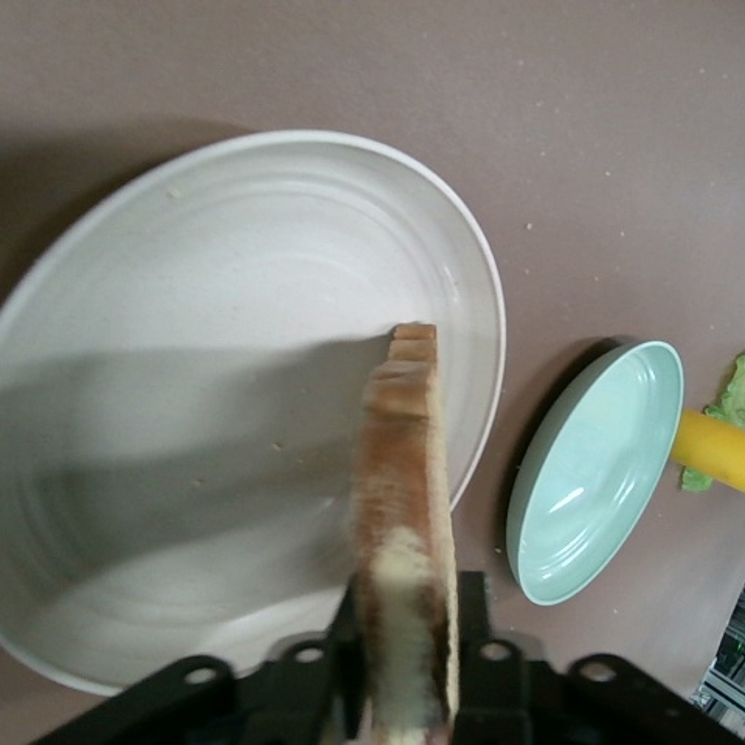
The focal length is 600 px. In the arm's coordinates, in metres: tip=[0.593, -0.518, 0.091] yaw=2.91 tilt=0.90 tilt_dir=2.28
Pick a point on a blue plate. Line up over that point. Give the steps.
Blue plate: at (598, 453)
Spot straight below the gripper: (254, 466)
Gap right in the image ≈ 0.258 m
Gap up in the image ≈ -0.153 m (as if seen from straight overhead; perspective puts the point's pixel above the landing spot)
Image right, in the arm's axes = (cos(yaw), sin(yaw)) = (cos(2.91), sin(2.91)) = (-0.973, 0.230)
Image up, in the arm's axes = (-sin(yaw), cos(yaw)) = (-0.230, -0.973)
Move = gap right × image right + gap up × image up = 0.258 × (-0.973, 0.230) + (-0.153) × (-0.230, -0.973) = (-0.216, 0.208) m
New position = tip + move = (0.593, -0.518) + (-0.216, 0.208) = (0.377, -0.310) m
Length of the move = √((-0.216)² + 0.208²) = 0.300 m
Lined up before moving (within 0.02 m)? 0.300 ≥ 0.02, so no
